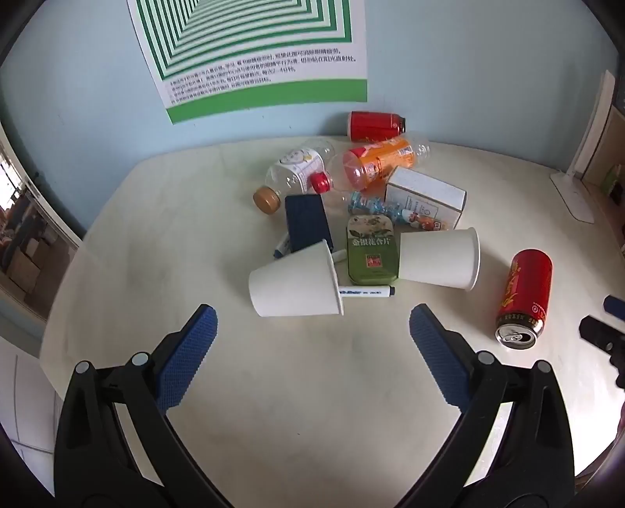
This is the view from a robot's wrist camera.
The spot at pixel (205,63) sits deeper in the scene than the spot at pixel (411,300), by 71 mm.
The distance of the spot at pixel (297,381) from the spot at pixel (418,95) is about 501 mm.
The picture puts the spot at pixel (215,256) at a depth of 343 mm.
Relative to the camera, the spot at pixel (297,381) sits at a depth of 232 mm.
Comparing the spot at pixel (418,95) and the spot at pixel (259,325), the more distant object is the spot at pixel (418,95).
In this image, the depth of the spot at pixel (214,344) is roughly 264 mm.
